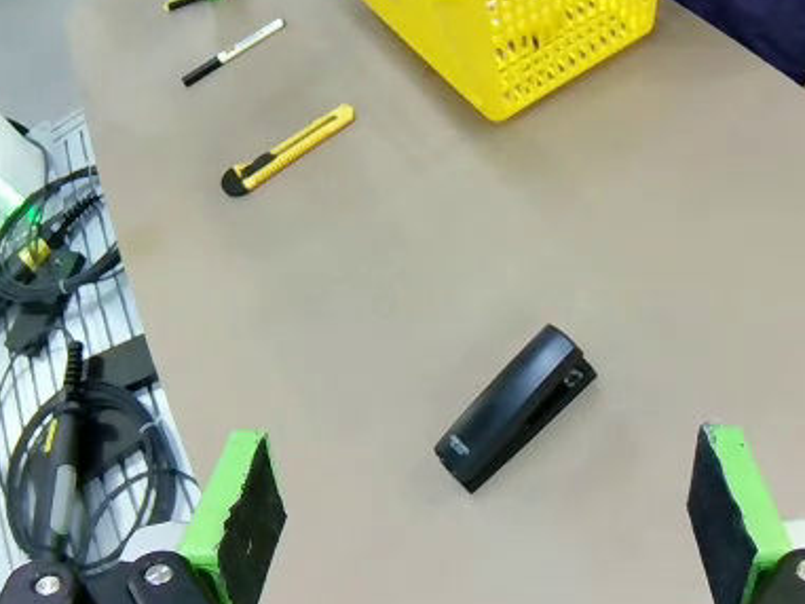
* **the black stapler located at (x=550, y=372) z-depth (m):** 0.473
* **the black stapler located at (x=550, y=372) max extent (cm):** 11.2
